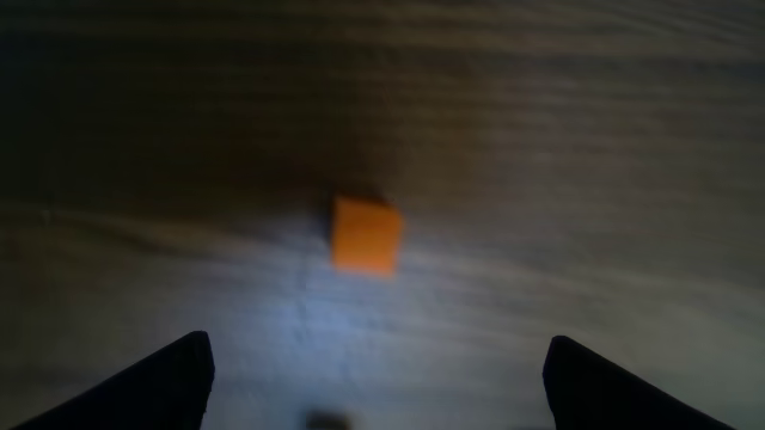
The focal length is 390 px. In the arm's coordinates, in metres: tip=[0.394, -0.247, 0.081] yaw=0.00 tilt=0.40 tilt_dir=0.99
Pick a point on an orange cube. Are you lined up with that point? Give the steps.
Orange cube: pixel (365, 235)
Where the gripper would land: (345, 266)
Gap right in the image ≈ 0.006 m
Gap up in the image ≈ 0.019 m
Image right, in the arm's axes = (cos(yaw), sin(yaw)) = (cos(0.00), sin(0.00)) = (1.000, 0.000)
Image up, in the arm's axes = (-sin(yaw), cos(yaw)) = (0.000, 1.000)
Move = gap right × image right + gap up × image up = 0.006 × (1.000, 0.000) + 0.019 × (0.000, 1.000) = (0.006, 0.019) m
Target = tip + move = (0.394, -0.247) + (0.006, 0.019) = (0.400, -0.228) m
Distance to move = √(0.006² + 0.019²) = 0.01992 m
Lined up (within 0.02 m)? 0.01992 < 0.02, so yes
